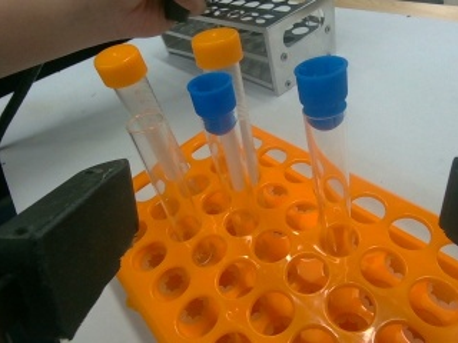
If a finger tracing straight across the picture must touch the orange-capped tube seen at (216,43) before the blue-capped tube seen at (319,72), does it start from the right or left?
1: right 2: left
2
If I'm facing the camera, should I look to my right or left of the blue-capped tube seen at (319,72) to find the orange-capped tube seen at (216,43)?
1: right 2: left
1
